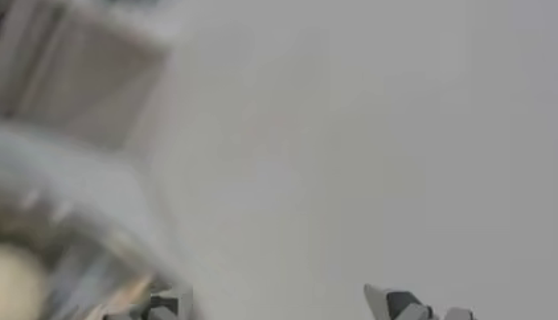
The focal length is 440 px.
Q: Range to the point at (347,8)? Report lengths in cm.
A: Approximately 65.3 cm.
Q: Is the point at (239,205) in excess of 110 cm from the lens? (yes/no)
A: no
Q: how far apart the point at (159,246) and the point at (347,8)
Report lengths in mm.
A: Around 484 mm.
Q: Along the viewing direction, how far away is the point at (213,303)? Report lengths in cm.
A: It's 66.8 cm away.
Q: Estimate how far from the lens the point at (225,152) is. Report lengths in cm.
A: That's 74.8 cm.
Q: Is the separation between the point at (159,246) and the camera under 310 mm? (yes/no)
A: no
